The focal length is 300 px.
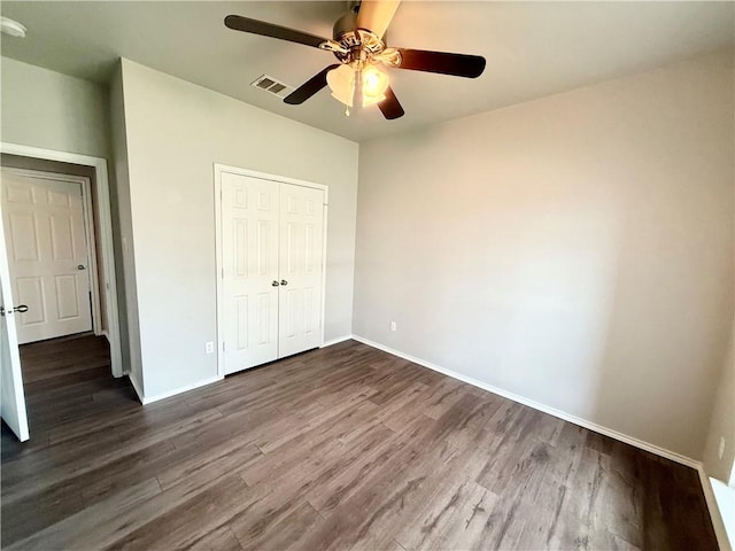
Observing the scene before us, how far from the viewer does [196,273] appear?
8.73 feet

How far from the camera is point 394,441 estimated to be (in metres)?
2.19

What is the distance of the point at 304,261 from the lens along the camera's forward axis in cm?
354

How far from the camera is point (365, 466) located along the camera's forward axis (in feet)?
6.34

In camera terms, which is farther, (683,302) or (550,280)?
(550,280)

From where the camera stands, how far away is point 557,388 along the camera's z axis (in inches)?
101

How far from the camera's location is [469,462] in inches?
79.4

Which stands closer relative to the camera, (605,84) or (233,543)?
(233,543)

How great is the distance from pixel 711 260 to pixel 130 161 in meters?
4.05

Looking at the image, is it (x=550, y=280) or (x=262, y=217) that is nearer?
(x=550, y=280)

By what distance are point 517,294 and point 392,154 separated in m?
2.13

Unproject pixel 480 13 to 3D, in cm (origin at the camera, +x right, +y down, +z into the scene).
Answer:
(60, -139, 157)

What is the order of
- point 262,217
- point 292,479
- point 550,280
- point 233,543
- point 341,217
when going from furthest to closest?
1. point 341,217
2. point 262,217
3. point 550,280
4. point 292,479
5. point 233,543

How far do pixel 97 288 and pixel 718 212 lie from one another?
20.6ft

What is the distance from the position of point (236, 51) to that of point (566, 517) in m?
3.50

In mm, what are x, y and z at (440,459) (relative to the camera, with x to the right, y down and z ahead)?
(498, 1260, 2027)

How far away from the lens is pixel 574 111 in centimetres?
233

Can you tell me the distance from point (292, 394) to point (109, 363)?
2119mm

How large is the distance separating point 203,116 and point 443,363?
3.33 metres

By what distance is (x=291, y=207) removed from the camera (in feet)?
10.8

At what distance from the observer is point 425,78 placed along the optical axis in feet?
7.30

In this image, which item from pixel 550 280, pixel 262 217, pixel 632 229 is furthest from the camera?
pixel 262 217

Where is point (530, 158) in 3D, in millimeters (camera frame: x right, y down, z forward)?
(1407, -1009, 2568)
